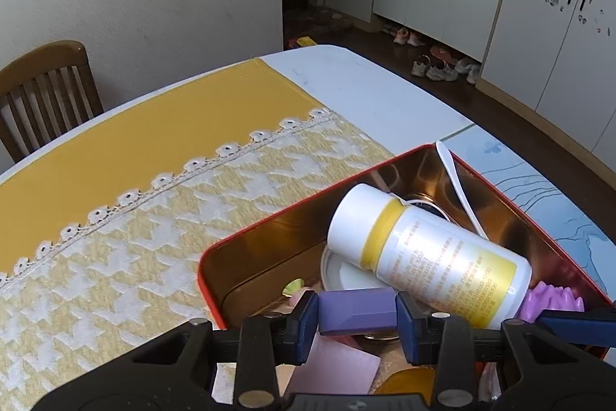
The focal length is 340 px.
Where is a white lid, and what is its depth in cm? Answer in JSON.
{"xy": [360, 207], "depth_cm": 17.8}
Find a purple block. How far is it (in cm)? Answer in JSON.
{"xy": [365, 309], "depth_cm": 14.5}
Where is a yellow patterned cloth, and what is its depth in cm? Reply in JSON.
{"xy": [93, 295], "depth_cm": 19.8}
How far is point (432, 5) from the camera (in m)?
1.809
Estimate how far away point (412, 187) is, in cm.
25.8
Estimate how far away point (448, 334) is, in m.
0.089
